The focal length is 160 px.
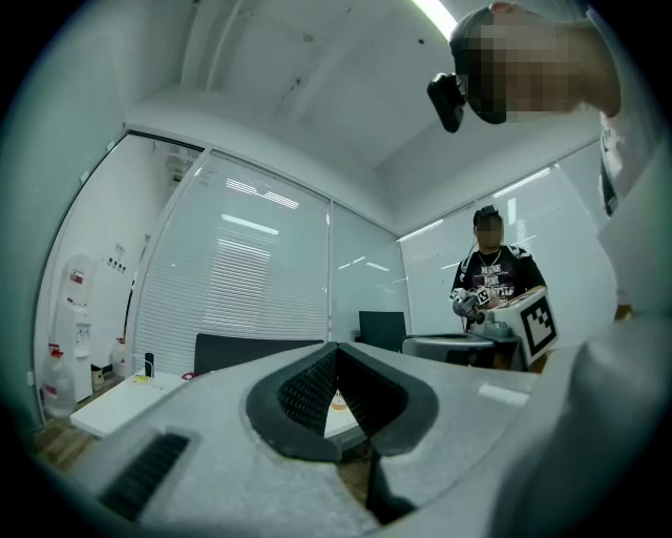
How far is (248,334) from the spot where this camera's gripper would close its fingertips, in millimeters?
964

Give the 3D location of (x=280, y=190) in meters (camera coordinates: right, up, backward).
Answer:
(-0.497, 0.682, -1.309)

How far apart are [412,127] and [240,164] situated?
2865 millimetres

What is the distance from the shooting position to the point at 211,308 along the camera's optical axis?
0.75 metres

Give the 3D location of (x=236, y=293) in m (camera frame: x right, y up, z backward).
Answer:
(-0.605, -0.168, -0.868)

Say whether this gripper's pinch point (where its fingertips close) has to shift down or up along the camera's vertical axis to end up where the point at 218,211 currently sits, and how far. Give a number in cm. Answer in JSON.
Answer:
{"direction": "up", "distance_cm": 43.5}

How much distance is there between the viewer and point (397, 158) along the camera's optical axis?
2.65 metres

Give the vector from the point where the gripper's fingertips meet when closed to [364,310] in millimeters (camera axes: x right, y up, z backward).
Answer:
(269, -373, -1367)

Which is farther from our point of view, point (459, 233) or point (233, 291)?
point (459, 233)

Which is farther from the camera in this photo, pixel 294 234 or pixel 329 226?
pixel 329 226

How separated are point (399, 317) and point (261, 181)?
1819mm

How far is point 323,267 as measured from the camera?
133.7 cm

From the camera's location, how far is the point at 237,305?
0.85m

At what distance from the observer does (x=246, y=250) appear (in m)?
0.98

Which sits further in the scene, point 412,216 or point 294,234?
point 412,216

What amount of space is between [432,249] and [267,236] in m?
1.95

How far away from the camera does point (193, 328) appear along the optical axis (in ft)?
2.16

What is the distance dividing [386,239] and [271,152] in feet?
5.80

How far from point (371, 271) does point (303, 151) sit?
164.4cm

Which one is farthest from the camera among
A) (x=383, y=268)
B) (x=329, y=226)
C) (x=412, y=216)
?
(x=412, y=216)

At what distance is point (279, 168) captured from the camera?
1362 millimetres

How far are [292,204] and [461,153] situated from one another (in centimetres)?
249.5

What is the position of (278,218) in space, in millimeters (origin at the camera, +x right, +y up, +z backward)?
(-465, 392, -1216)

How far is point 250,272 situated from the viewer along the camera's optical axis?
3.145 ft

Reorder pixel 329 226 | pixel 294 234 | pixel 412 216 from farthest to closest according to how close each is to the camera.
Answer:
pixel 412 216, pixel 329 226, pixel 294 234

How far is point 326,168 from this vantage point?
181.6cm

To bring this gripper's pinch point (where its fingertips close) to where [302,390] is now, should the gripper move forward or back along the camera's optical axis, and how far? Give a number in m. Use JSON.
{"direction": "back", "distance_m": 0.047}
